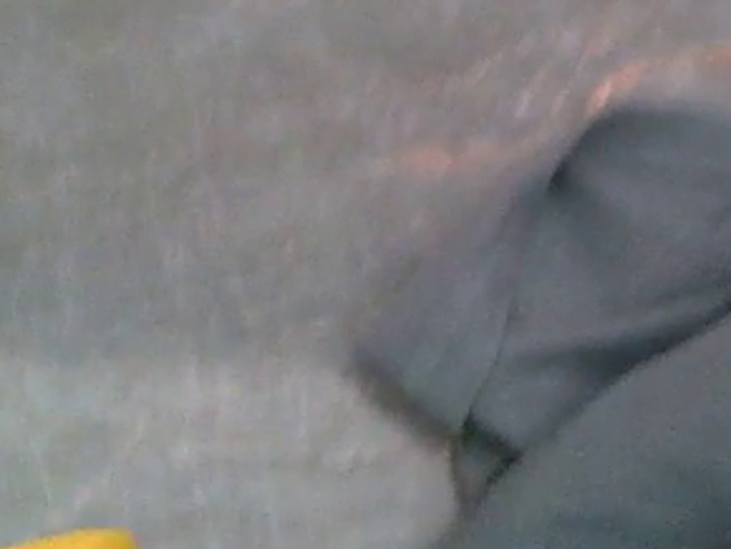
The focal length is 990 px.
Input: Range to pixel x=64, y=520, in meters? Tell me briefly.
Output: Approximately 0.305m.
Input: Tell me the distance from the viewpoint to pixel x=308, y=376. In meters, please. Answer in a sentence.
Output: It's about 0.328m away.
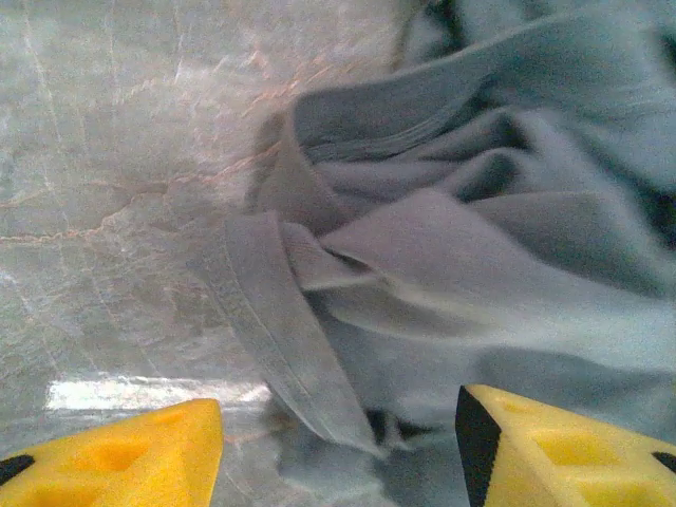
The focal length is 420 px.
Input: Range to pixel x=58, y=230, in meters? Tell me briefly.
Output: Approximately 0.141m.
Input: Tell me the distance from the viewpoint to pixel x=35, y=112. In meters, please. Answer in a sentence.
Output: It's about 0.134m away.
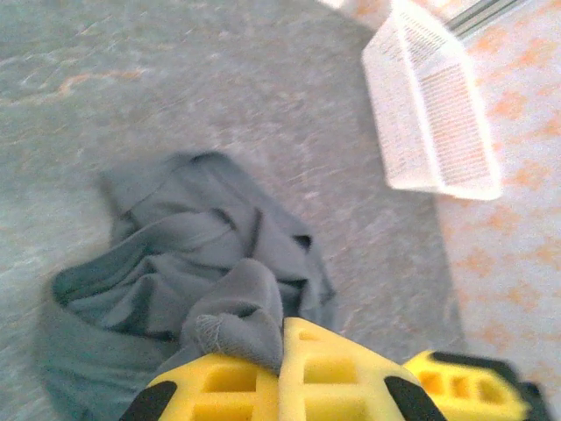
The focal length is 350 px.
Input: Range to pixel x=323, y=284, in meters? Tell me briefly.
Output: Approximately 0.451m.
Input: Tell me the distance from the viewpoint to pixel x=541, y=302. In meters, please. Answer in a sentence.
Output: It's about 0.599m away.
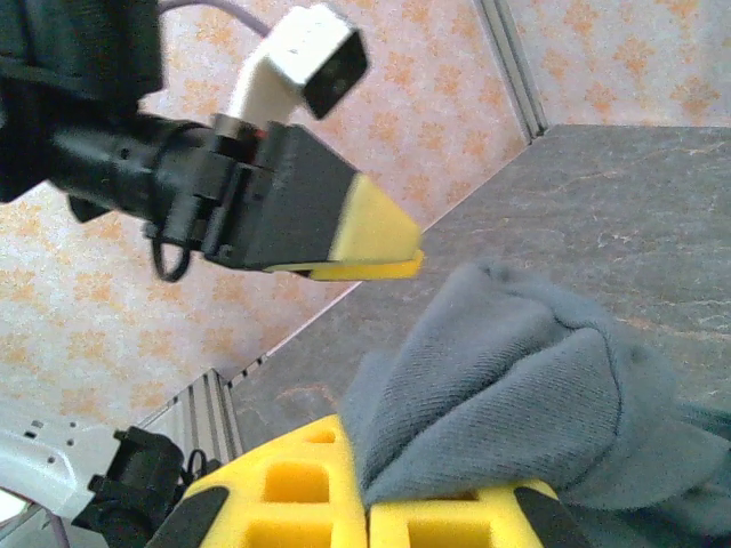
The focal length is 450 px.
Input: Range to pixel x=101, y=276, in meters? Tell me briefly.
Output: Approximately 0.633m.
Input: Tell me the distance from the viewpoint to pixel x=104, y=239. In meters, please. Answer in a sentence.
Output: It's about 0.620m away.
